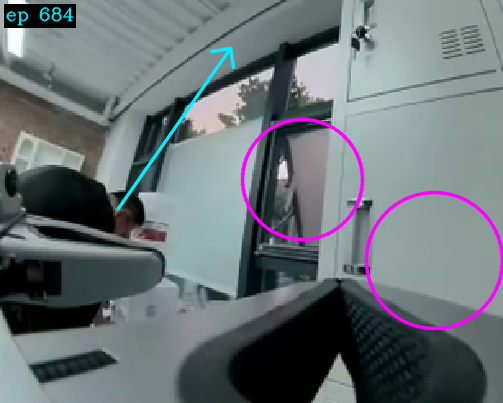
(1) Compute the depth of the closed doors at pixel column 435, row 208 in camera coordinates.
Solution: 0.26 m.
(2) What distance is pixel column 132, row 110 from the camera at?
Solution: 3.52 m.
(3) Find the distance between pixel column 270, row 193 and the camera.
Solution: 1.55 m.
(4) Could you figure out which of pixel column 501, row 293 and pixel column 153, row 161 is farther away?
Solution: Pixel column 153, row 161.
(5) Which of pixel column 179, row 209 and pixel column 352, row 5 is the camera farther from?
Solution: Pixel column 179, row 209.
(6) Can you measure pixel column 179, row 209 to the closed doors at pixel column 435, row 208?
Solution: 1.44 m.
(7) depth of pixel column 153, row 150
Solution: 3.26 m.
